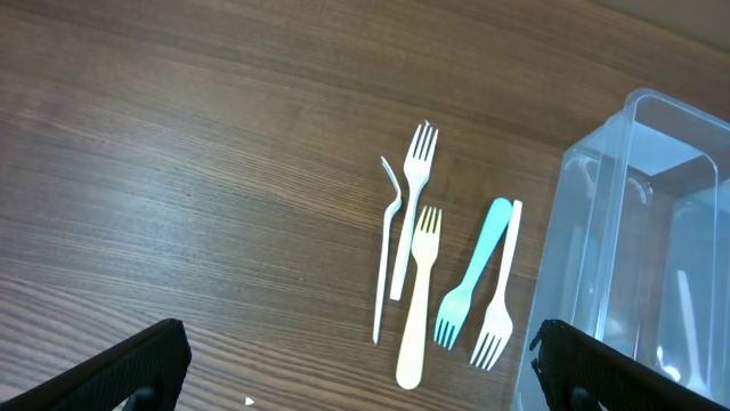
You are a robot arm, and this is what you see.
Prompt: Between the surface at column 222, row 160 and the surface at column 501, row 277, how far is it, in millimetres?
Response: roughly 281 millimetres

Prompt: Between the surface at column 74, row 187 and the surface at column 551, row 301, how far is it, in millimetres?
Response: roughly 442 millimetres

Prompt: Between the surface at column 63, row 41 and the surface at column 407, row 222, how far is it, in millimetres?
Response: roughly 368 millimetres

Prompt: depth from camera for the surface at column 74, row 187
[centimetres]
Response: roughly 31.2 centimetres

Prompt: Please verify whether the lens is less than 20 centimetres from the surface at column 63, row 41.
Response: no

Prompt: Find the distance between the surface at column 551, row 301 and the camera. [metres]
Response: roughly 0.354 metres

